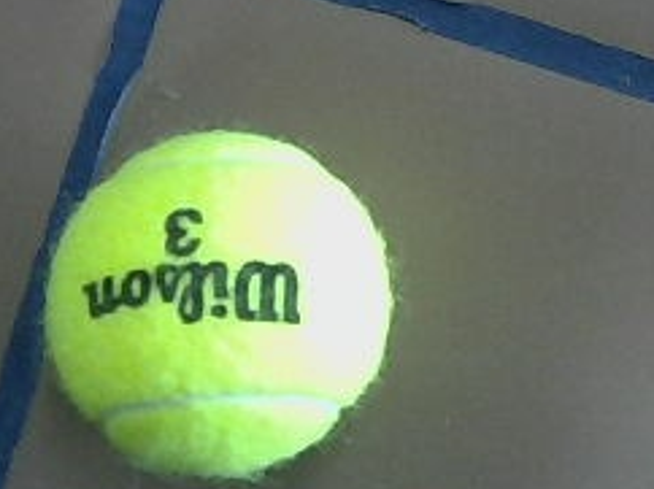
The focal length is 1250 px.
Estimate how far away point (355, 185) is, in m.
0.294
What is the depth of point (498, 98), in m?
0.293
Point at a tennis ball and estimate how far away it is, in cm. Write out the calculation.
Position in the image: (214, 301)
Opposite edges: (97, 423), (338, 182)
Size in the image = √((338 − 97)² + (423 − 182)²) = 341 px
Real size ≈ 6.4 cm
Depth = focal length × real size ÷ size in the image = 1250 × 6.4 ÷ 341 = 23.5 cm
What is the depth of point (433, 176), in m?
0.293
